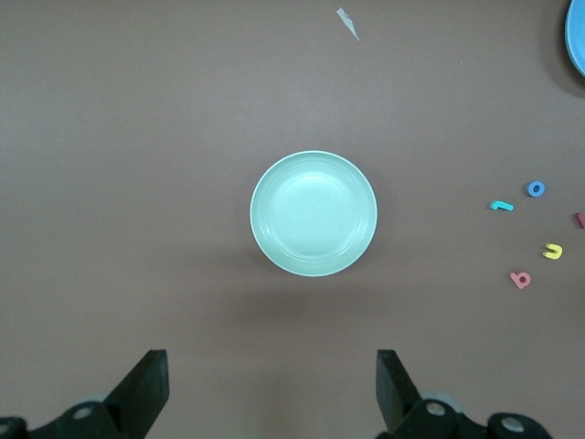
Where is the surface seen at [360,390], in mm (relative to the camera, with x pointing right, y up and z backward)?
(114, -292, -618)

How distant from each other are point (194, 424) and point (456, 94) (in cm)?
71.5

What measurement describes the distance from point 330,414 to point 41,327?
0.531m

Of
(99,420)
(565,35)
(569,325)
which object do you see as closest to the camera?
(99,420)

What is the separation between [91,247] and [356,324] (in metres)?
0.464

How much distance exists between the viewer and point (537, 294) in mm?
586

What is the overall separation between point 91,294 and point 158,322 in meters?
0.124

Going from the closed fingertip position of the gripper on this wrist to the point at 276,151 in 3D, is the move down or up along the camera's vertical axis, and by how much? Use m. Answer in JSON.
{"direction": "up", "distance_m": 0.177}

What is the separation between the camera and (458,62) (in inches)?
21.09

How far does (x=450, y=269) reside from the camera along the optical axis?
58.3cm

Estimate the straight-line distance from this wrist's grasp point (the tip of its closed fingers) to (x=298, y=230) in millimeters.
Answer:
414

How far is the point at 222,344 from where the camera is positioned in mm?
611

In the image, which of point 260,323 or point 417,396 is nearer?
point 417,396

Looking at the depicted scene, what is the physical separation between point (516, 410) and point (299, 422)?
38.2 cm

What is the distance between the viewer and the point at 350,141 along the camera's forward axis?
55.7cm

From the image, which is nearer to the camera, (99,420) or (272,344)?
(99,420)

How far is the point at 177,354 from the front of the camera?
0.616 metres

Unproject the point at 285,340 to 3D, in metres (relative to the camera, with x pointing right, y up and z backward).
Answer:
(-0.017, -0.201, -0.608)

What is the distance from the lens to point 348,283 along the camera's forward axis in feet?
1.937

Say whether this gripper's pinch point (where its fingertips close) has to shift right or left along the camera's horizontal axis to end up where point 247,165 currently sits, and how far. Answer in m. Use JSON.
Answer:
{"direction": "left", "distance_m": 0.066}

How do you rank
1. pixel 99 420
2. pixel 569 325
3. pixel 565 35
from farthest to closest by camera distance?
pixel 569 325 > pixel 565 35 > pixel 99 420

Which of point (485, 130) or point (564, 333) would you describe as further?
point (564, 333)

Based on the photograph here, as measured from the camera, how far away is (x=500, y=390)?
2.005 feet

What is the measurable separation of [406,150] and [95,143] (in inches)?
19.57

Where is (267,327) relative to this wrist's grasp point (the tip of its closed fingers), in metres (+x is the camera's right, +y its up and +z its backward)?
(-0.037, -0.116, -0.441)

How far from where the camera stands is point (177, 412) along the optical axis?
24.89 inches

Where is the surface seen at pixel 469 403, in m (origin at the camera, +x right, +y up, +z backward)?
(0.305, -0.316, -0.616)
